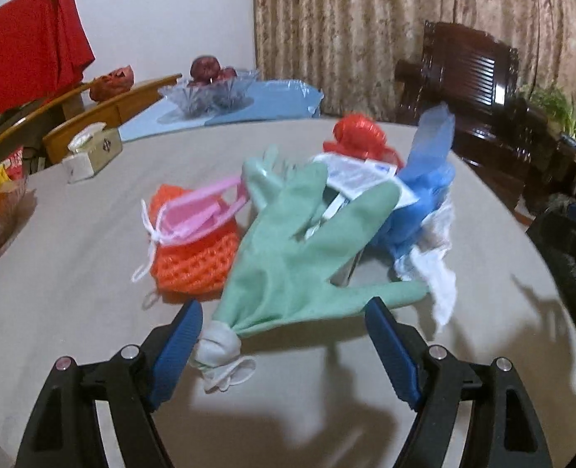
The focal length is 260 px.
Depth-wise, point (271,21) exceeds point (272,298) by 1662 millimetres.
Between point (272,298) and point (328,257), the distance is 37 millimetres.
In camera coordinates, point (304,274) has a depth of 132 millimetres.
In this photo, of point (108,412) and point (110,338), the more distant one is point (110,338).
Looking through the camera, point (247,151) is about 367 millimetres away.
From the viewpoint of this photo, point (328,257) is 135 millimetres away.
